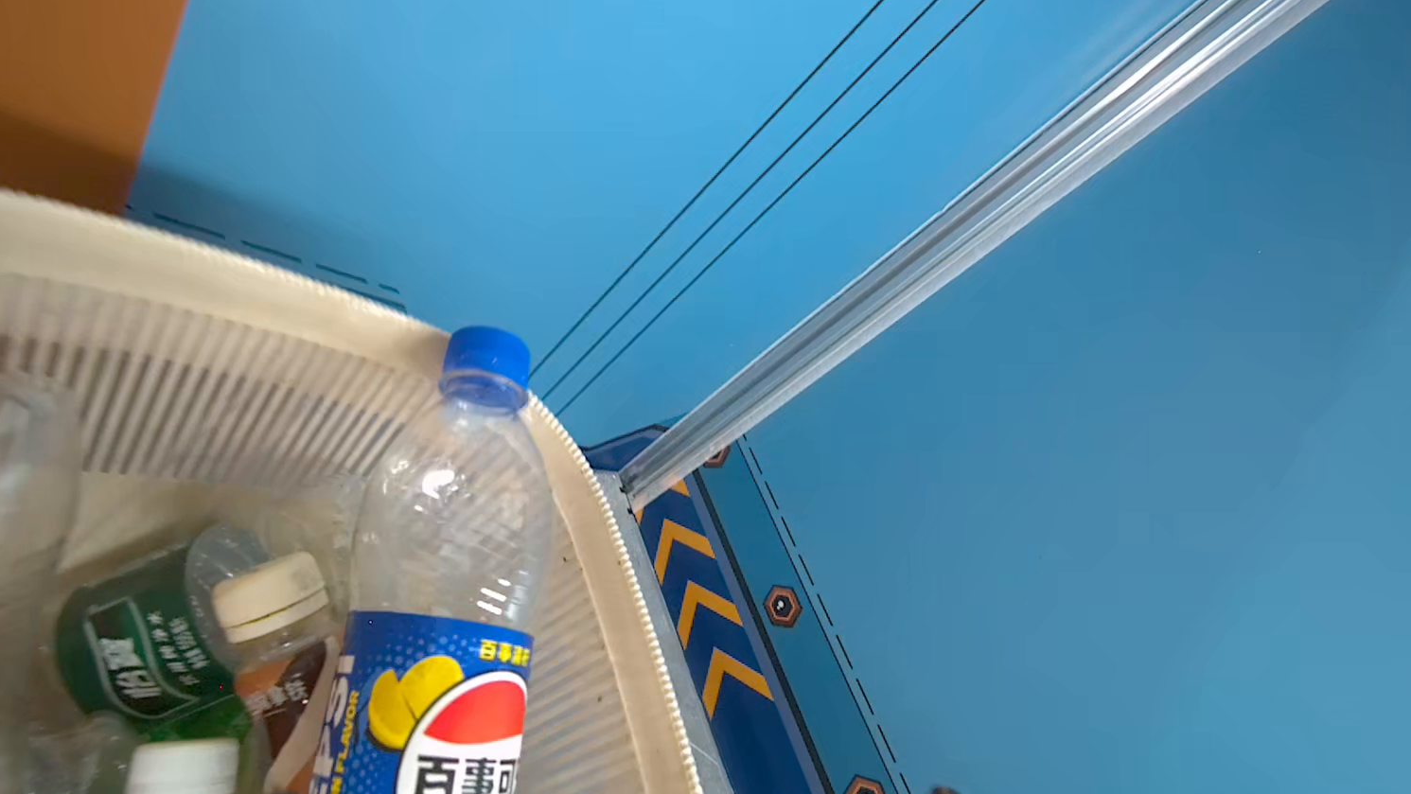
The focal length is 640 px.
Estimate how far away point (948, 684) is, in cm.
59.8
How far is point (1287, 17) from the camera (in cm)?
47.2
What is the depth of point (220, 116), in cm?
32.4
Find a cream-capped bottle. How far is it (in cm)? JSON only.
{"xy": [271, 597], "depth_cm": 22.7}
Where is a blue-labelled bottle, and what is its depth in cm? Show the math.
Pixel: (434, 772)
Endpoints: (334, 678), (527, 701)
Size in the image = sqrt((527 - 334)^2 + (701 - 678)^2) = 194 px
Actual size: about 5.3 cm
Distance from the camera = focal length * actual size / size in the image = 640 * 5.3 / 194 = 17.5 cm
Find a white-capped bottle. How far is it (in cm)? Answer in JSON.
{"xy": [183, 780], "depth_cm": 19.7}
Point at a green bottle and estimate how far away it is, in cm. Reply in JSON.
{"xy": [148, 657], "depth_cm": 23.1}
